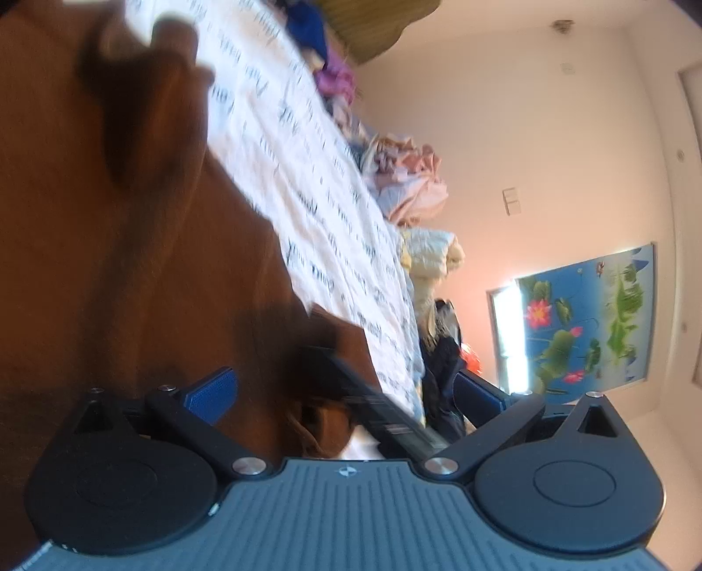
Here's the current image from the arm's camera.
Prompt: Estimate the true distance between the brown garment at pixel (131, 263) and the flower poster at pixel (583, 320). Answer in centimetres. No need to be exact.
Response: 259 centimetres

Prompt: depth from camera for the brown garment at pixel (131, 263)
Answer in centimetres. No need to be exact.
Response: 12 centimetres

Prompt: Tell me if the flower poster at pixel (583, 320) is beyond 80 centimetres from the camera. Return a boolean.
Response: true

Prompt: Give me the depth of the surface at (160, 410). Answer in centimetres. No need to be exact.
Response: 8 centimetres

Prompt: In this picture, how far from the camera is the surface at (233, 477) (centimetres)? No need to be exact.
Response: 6 centimetres

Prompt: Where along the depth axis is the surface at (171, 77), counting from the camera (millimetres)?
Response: 108 millimetres

